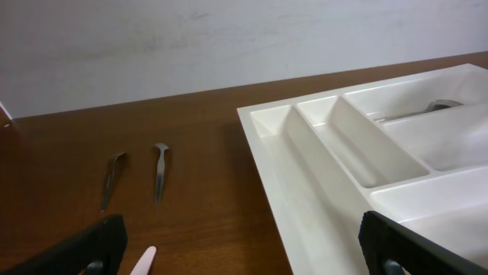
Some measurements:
From the fingertips, the distance to the metal utensil @ (x=160, y=176) comes to 301 millimetres.
